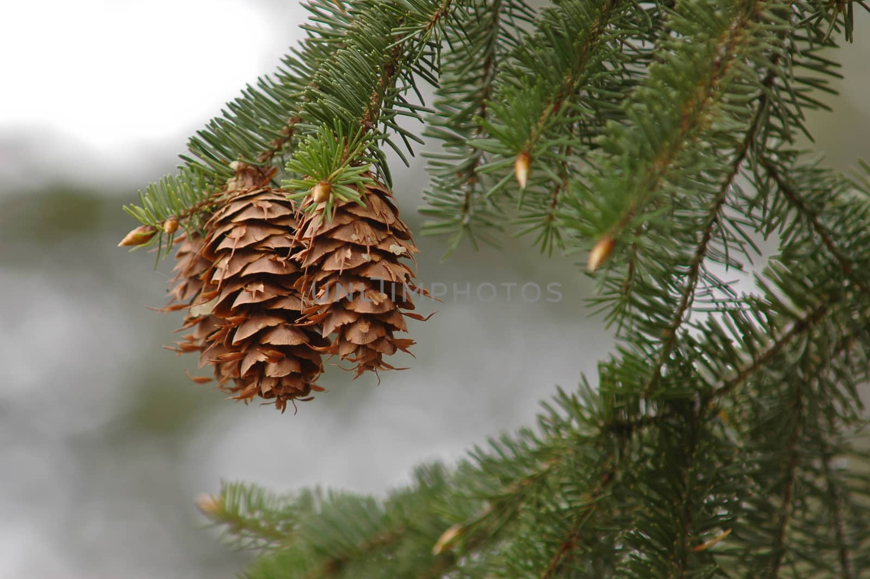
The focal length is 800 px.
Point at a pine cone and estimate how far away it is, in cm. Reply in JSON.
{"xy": [248, 297], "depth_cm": 23.0}
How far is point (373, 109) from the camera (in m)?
0.232
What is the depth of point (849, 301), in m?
0.251
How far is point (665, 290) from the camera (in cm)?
26.0
